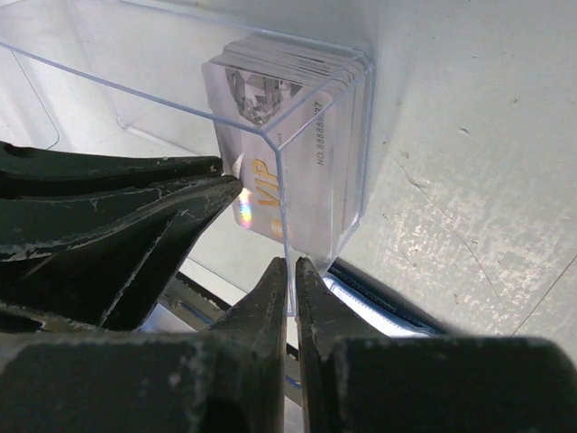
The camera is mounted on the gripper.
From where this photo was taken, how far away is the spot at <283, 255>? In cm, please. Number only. 26.6
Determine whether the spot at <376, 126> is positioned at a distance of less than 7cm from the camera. no
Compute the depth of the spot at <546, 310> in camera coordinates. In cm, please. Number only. 16.4
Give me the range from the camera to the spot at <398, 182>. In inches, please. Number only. 6.6
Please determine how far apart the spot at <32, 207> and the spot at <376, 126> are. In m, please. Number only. 0.122
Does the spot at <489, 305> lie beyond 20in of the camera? no
